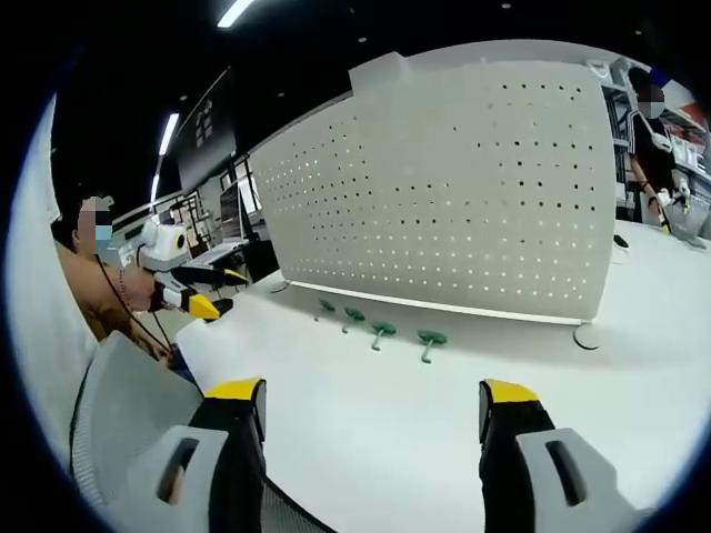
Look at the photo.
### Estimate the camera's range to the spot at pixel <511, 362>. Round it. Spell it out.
Twenty-four centimetres

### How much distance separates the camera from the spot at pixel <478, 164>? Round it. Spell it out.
Twenty-six centimetres

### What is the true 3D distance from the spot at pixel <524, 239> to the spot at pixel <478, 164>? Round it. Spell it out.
Twelve centimetres

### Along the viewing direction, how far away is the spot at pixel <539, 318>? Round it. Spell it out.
Twenty-nine centimetres

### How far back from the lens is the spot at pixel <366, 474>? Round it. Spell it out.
Sixteen centimetres

